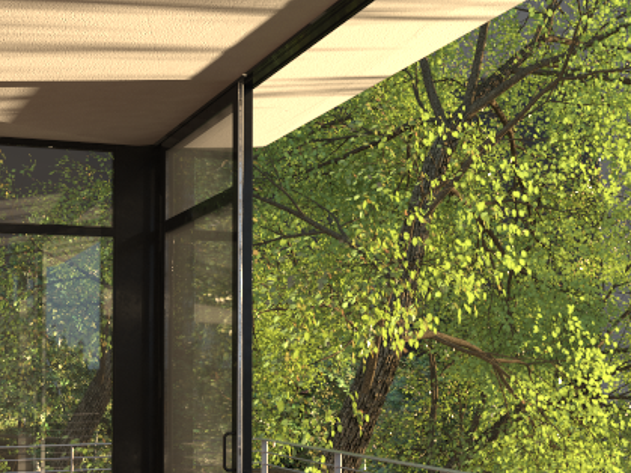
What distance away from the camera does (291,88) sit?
634 centimetres

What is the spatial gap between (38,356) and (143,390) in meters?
0.57

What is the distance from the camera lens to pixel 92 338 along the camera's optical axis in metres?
7.51

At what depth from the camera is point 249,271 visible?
591cm

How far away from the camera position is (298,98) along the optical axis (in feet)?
22.0

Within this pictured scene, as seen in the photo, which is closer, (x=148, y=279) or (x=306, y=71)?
(x=306, y=71)

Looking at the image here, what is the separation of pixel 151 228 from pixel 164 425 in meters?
1.11

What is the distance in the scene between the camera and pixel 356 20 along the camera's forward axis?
4.94 meters

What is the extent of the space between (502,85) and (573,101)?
1266 millimetres

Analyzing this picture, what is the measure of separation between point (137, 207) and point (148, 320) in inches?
24.4

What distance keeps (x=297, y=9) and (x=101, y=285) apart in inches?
129

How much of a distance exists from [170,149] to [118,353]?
1156mm

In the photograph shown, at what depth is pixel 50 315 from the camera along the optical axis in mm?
7458

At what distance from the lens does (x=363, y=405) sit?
11.1 m

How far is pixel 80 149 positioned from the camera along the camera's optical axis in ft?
24.9

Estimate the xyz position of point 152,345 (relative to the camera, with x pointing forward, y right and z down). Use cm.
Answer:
(759, -87, 60)

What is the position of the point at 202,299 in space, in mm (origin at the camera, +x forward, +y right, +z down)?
(6469, -514, 297)

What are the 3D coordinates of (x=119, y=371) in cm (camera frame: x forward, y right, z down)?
(752, -103, 73)

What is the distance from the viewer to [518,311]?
49.0 feet
